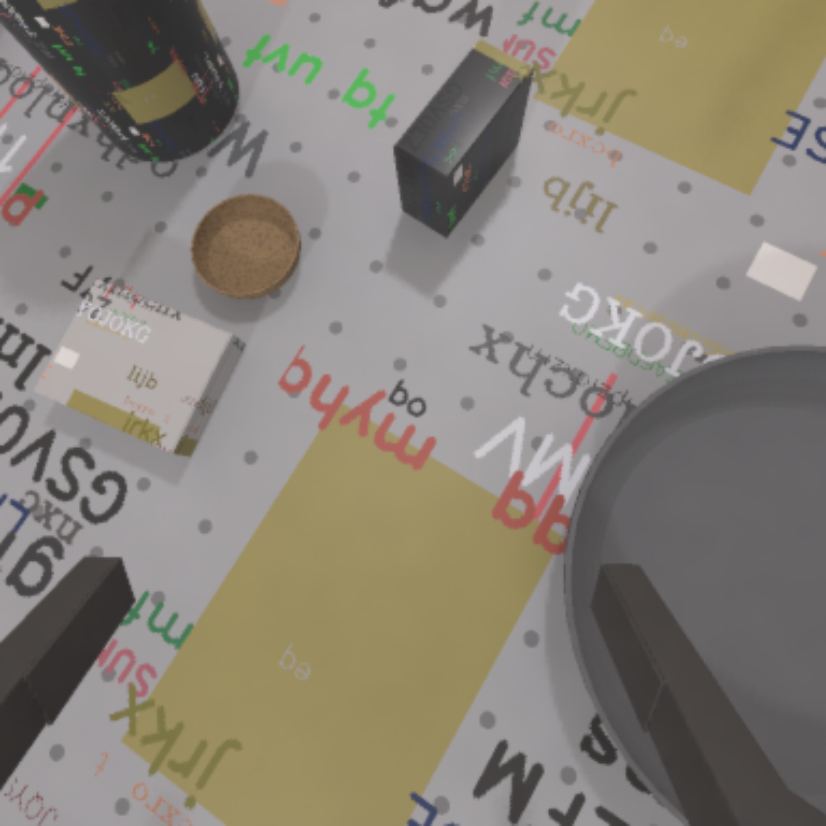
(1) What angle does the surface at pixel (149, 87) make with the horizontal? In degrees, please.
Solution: 90°
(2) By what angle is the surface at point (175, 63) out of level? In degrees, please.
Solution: 90°
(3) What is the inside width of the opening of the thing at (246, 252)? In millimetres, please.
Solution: 49 millimetres
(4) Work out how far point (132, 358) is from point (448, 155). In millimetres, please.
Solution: 158 millimetres
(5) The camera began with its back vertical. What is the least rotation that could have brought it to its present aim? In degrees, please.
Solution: 79°
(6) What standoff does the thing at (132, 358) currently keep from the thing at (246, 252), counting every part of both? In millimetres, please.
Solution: 16 millimetres
